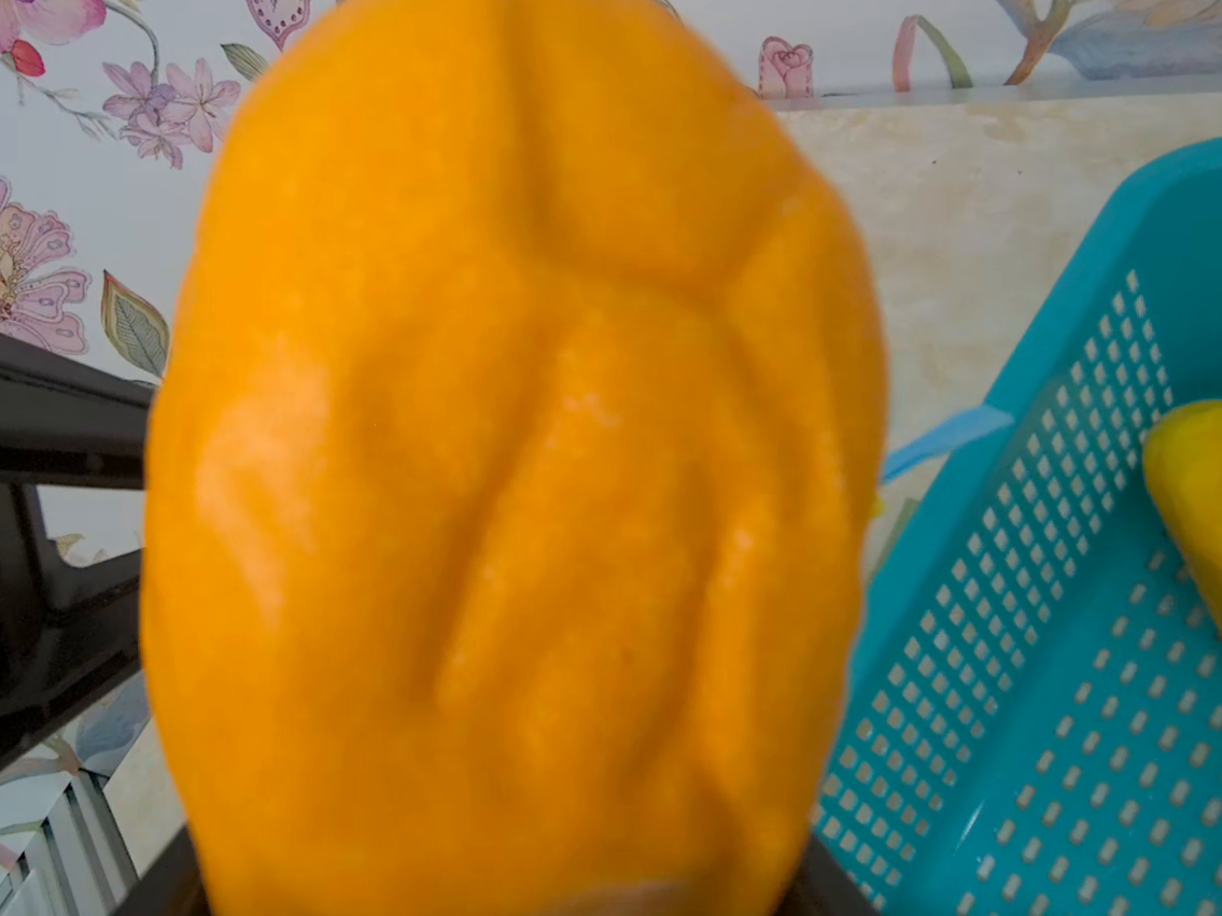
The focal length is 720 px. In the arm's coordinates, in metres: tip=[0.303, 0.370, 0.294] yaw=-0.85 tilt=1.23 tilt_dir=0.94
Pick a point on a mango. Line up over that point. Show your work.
Mango: pixel (510, 477)
Where the gripper would land: (517, 837)
Error right in the image ≈ 0.030 m
Error up in the image ≈ 0.012 m
Image right, in the arm's axes = (cos(yaw), sin(yaw)) = (cos(-0.85), sin(-0.85)) = (0.660, -0.751)
Image up, in the arm's axes = (-sin(yaw), cos(yaw)) = (0.751, 0.660)
Move = error right · image right + error up · image up = 0.030 · (0.660, -0.751) + 0.012 · (0.751, 0.660) = (0.029, -0.015) m
New position = tip + move = (0.303, 0.370) + (0.029, -0.015) = (0.332, 0.355) m
Length of the move = √(0.029² + (-0.015)²) = 0.033 m
Lined up before moving (within 0.02 m)? 0.033 ≥ 0.02, so no
